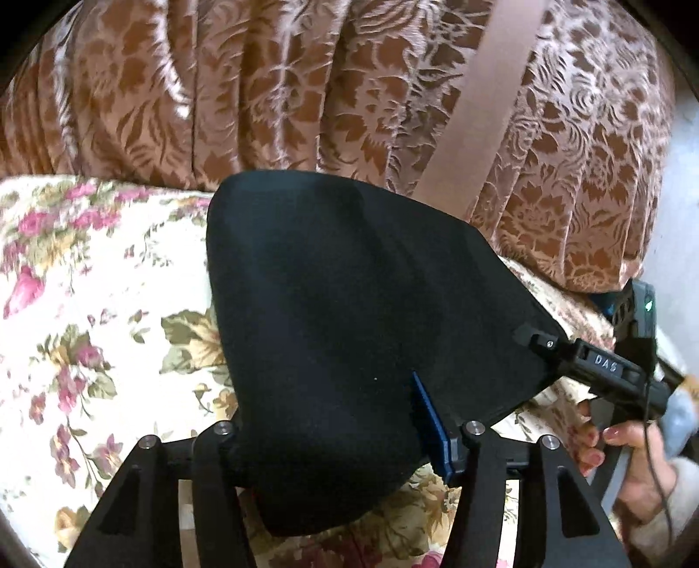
### For this image, determine the depth of the point at <352, 318>. Answer in millimeters.
130 mm

### What's the range from the camera to the point at <281, 117> (millimeters)?
277 mm

### Ranking the point at <211, 324> and the point at <381, 151> by distance from the camera, which comes out farther?
the point at <381, 151>

### Using depth, how far is the point at <381, 151> from the point at <352, 318> (millimeters)?
276 mm

### Who is nearer to the camera, the point at <230, 297> or the point at <195, 305>?
the point at <230, 297>

### Range to the point at <175, 314> (millimeters)?
150 mm

